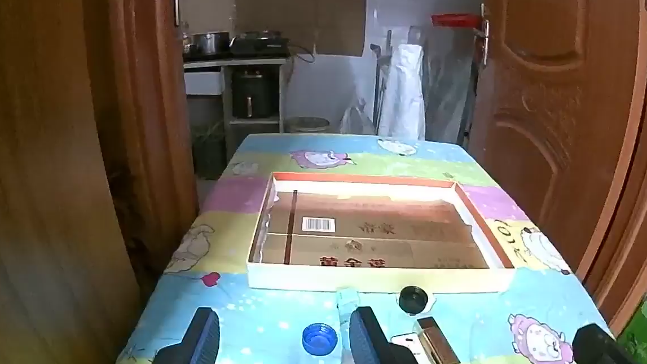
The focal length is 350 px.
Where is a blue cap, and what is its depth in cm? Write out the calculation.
Pixel: (319, 339)
Edges: (302, 339), (337, 339)
Apparent span = 337 - 302 = 35 px
Real span: about 3.1 cm
Depth = focal length * real span / apparent span = 350 * 3.1 / 35 = 31.0 cm
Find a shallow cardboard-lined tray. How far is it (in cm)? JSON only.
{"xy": [329, 232], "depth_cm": 43.3}
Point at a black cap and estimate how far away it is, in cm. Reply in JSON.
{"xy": [413, 298], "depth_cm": 32.5}
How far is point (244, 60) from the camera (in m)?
1.678
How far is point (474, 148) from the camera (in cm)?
123.2
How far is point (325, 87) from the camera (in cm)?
219.8
